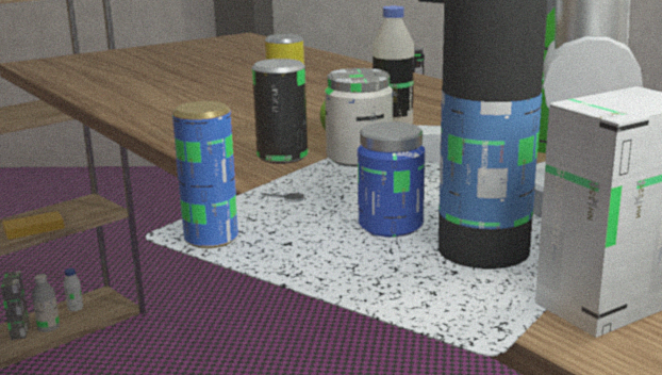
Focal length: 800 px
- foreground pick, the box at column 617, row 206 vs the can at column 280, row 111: the box
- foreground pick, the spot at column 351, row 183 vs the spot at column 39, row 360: the spot at column 351, row 183
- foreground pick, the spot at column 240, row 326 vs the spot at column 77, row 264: the spot at column 240, row 326
